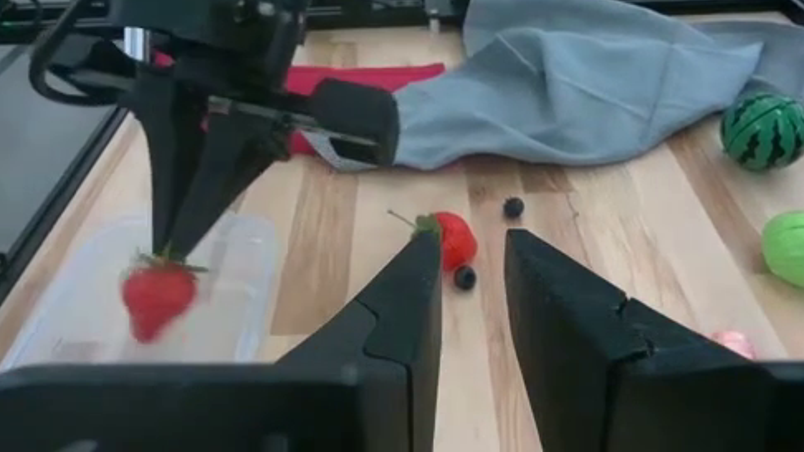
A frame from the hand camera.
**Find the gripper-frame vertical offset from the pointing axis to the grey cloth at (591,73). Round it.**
The gripper's vertical error to the grey cloth at (591,73), expressed in its own frame, is 5 centimetres down.

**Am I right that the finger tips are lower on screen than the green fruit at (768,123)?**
Yes.

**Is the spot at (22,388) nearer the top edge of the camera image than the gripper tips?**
No.

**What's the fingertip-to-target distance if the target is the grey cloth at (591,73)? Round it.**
That's about 43 centimetres.

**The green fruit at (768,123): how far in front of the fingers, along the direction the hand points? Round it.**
Something like 28 centimetres.

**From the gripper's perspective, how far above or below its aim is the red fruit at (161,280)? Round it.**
9 centimetres down relative to the gripper axis.

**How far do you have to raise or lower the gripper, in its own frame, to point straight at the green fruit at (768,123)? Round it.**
For the arm to point straight at the green fruit at (768,123), its up/down shift in the end effector's frame is 6 centimetres down.

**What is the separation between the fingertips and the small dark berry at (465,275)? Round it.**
roughly 25 centimetres

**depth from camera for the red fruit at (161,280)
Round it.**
Somewhere near 25 centimetres.

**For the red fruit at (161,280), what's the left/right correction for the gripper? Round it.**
Roughly 14 centimetres left.

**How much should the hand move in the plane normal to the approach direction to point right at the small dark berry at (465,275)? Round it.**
Move the gripper 2 centimetres right and 14 centimetres down.

